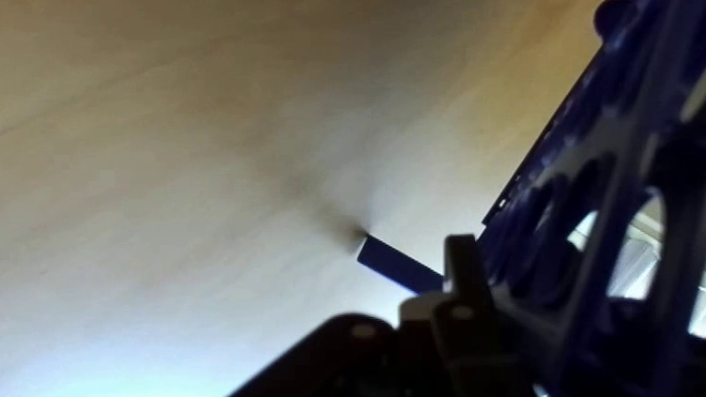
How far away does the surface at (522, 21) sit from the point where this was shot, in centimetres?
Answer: 34.8 centimetres.
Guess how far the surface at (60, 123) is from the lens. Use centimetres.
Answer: 17.3 centimetres.
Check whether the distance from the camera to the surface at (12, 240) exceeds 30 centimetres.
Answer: No.
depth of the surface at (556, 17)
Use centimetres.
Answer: 37.7 centimetres.
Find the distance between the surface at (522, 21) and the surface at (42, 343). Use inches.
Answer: 10.3 inches.
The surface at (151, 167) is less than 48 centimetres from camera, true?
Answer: Yes.
